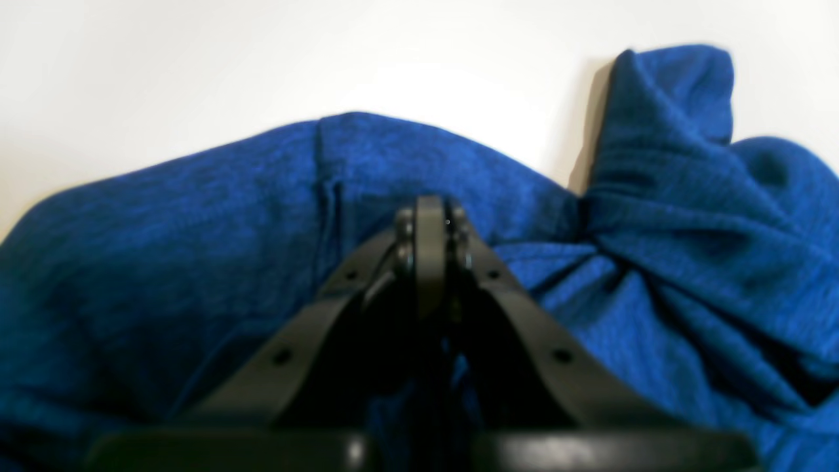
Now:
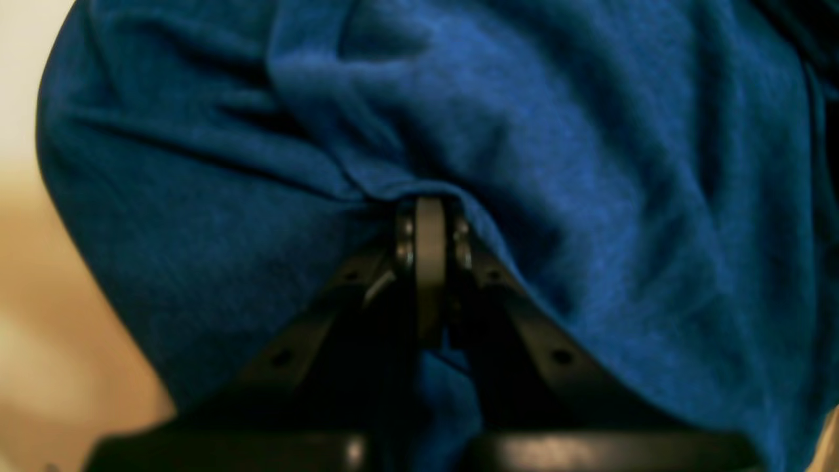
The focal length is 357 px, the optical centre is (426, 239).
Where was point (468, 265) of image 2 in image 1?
on the gripper
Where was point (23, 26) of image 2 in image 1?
out of view
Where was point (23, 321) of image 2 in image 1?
out of view
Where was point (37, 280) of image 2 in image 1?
out of view
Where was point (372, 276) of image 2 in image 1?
on the gripper
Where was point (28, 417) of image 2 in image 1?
out of view
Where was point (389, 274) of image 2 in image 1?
on the gripper
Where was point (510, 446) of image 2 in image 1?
on the gripper
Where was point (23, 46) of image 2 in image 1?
out of view
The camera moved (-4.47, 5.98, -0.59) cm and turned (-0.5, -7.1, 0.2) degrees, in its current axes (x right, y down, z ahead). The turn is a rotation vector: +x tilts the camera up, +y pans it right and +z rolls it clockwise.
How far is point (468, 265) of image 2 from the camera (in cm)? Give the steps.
In image 1: it moves with the camera, so can't triangulate
Depth by eye ~ 8.8 cm
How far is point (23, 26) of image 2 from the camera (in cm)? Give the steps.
In image 1: out of view, so can't triangulate
Depth by eye ~ 9.6 cm
